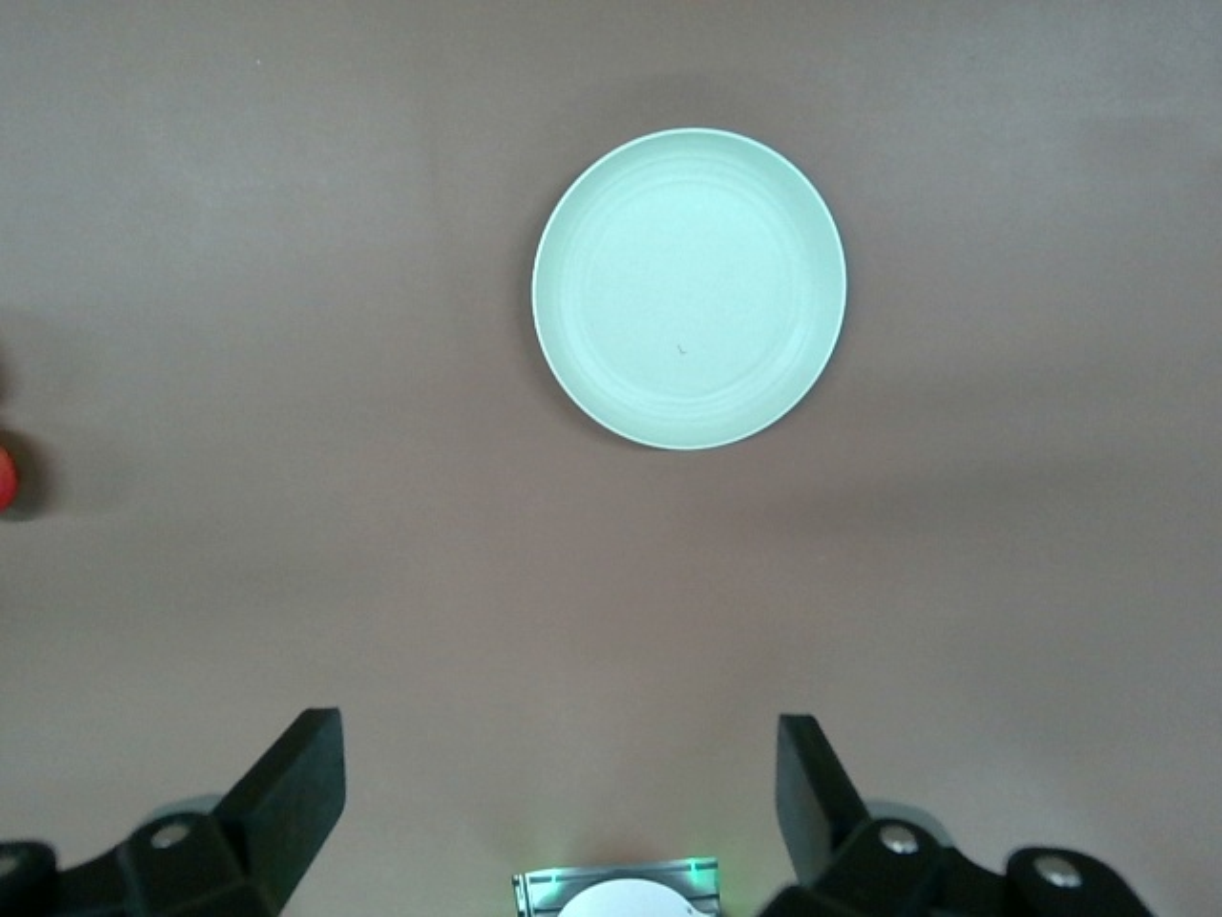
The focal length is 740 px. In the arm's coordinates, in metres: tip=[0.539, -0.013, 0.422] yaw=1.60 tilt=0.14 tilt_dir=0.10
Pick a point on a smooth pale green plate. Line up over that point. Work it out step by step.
Smooth pale green plate: at (690, 262)
Where the gripper would land: (589, 407)
Gap right in the picture: about 0.076 m
Gap up in the picture: about 0.103 m
Picture right, in the arm's axes = (cos(yaw), sin(yaw)) = (cos(1.60), sin(1.60)) = (-0.029, 1.000)
Picture up, in the arm's axes = (-sin(yaw), cos(yaw)) = (-1.000, -0.029)
Move = gap right * picture right + gap up * picture up = 0.076 * (-0.029, 1.000) + 0.103 * (-1.000, -0.029) = (-0.105, 0.073) m
Target = tip + move = (0.539, -0.013) + (-0.105, 0.073) = (0.434, 0.060) m
Distance to move = sqrt((-0.105)^2 + 0.073^2) = 0.128 m
Lined up before the move (within 0.02 m)? 0.128 >= 0.02, so no
